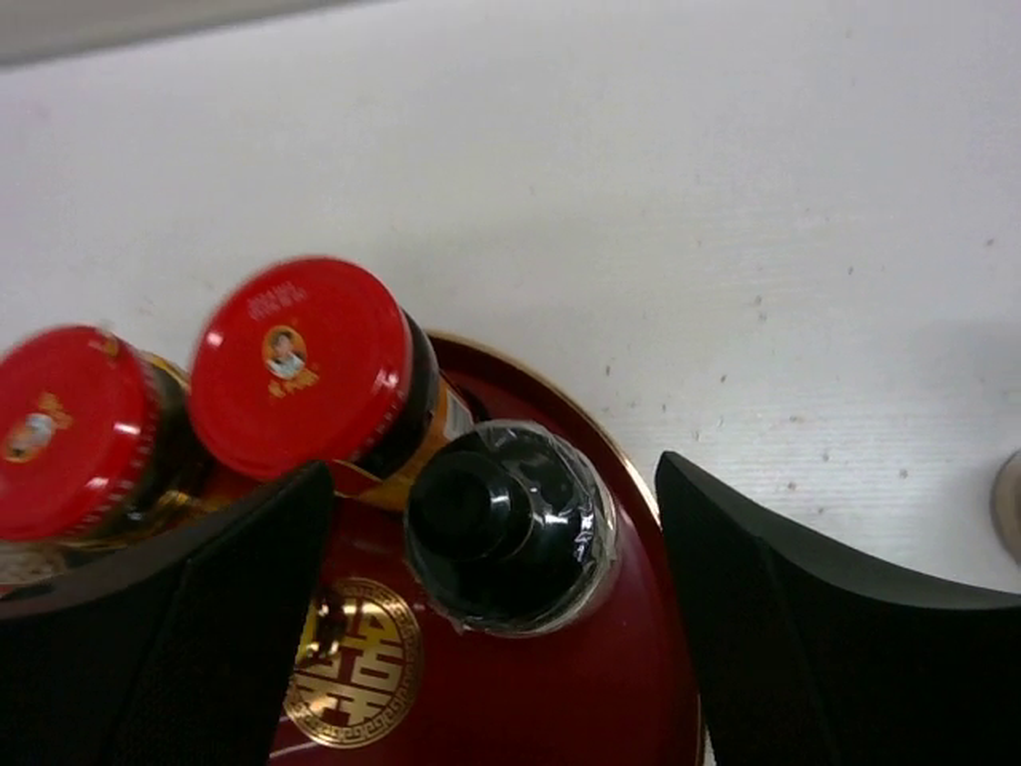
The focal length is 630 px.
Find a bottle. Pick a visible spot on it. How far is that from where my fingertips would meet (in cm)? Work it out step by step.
Where the fingertips would meet: pixel (492, 470), depth: about 14.9 cm
Bottle: pixel (512, 549), depth: about 14.7 cm
Forward = object depth - fingertip depth = 14.7 - 14.9 = -0.2 cm
Right of the fingertips: about 0.5 cm
Down from the fingertips: about 1.9 cm
Distance = sqrt(forward^2 + right^2 + down^2) = sqrt((-0.2)^2 + 0.5^2 + 1.9^2) = 2.0 cm
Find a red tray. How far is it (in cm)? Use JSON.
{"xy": [420, 693], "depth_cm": 26.7}
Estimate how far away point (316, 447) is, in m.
0.163
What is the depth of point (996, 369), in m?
0.267
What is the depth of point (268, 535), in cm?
11.4
